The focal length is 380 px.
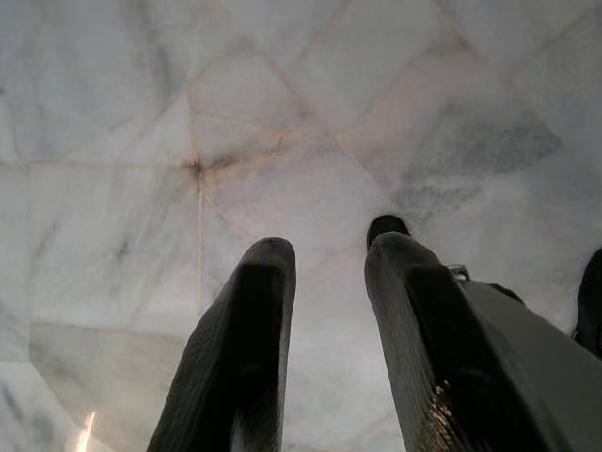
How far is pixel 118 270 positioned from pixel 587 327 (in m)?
0.821

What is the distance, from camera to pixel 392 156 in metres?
0.642

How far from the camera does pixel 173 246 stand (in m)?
0.727

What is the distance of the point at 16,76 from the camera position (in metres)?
0.828

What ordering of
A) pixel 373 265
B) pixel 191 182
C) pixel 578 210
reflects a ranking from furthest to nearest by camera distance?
pixel 191 182 > pixel 578 210 > pixel 373 265

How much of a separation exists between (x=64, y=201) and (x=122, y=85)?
26.3cm

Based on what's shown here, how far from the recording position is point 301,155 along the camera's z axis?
2.200 feet

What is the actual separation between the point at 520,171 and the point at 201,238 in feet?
1.824

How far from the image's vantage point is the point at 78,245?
0.773 metres

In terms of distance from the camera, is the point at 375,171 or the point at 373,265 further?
the point at 375,171

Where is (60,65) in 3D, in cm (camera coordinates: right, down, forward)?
(-50.6, -32.8, 79.4)

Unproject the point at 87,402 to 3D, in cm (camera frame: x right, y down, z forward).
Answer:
(-44.7, 36.9, 78.8)

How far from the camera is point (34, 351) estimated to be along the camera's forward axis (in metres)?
0.810

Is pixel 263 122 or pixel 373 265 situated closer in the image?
pixel 373 265

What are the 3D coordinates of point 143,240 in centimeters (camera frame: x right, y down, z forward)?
(-31.1, 3.2, 74.0)

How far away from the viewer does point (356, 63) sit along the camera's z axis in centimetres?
65.1

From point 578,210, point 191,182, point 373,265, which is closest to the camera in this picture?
point 373,265

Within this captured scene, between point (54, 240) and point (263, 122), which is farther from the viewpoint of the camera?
point (54, 240)

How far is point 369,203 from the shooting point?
25.65 inches

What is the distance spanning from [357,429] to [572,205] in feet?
1.688

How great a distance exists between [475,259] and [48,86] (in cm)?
90.2

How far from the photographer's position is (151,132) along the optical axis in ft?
2.382

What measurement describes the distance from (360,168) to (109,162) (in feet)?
1.598
